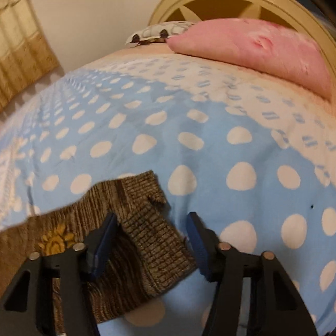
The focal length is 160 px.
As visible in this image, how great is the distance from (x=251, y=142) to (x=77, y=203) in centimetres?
20.1

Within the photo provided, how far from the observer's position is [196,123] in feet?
0.643

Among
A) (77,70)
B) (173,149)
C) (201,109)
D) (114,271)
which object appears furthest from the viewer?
(77,70)

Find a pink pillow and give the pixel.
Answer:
[258, 52]

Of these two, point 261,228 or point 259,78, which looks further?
point 259,78

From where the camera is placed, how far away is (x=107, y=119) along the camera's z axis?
236 millimetres

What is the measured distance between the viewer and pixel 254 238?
0.102 meters

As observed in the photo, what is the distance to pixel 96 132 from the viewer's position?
22.1cm

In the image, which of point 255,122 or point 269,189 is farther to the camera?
point 255,122

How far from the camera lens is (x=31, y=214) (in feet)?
0.474

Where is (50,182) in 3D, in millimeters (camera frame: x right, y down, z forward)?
(-161, 18, 174)

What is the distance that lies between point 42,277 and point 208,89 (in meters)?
0.318

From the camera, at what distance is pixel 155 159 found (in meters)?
0.166

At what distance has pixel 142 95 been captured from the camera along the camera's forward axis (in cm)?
27.1

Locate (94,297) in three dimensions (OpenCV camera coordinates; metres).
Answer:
(-0.051, 0.094, 0.076)

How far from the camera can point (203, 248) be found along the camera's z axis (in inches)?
2.96

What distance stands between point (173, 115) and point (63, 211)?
7.24 inches

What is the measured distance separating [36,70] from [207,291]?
212.4 centimetres
